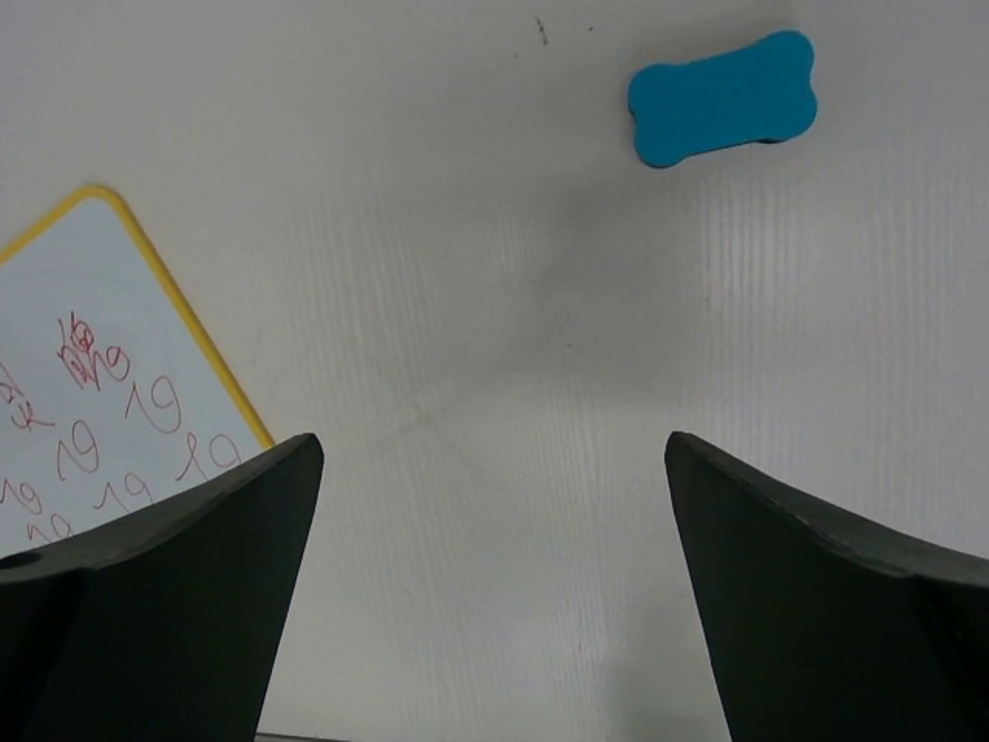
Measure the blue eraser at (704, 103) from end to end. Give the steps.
True span ≈ 7.0 cm
Opposite edges: (633, 119), (811, 79)
Span in the image = √((811 - 633)² + (119 - 79)²) = 182 px
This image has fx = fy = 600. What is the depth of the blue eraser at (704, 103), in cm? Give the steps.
Depth = focal length × true span / span in the image = 600 × 7.0 / 182 = 23.1 cm
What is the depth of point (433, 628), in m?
0.369
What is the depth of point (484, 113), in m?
0.281
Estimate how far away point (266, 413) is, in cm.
35.2
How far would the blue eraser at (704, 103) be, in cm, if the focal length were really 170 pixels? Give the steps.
Depth = focal length × true span / span in the image = 170 × 7.0 / 182 = 6.5 cm
